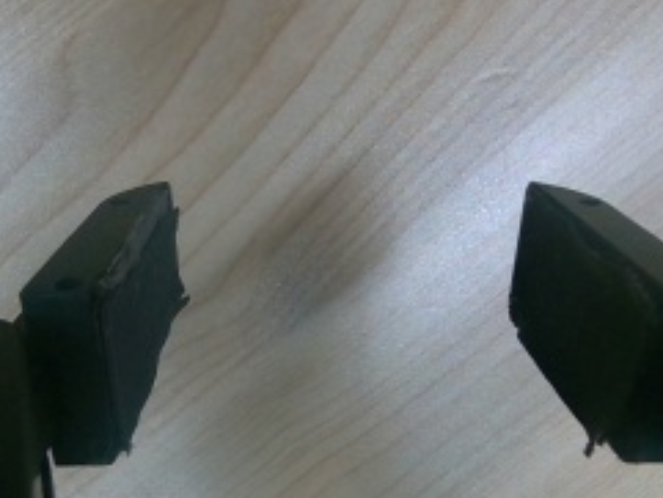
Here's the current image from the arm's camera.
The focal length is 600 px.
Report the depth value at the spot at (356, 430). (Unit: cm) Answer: 15.3
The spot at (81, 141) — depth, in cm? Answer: 13.7
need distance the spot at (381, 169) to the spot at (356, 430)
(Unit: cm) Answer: 6.6
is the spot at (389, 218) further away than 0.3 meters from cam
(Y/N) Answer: N.
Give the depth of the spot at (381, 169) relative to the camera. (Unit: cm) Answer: 14.7
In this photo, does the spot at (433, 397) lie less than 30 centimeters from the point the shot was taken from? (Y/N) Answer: Y.
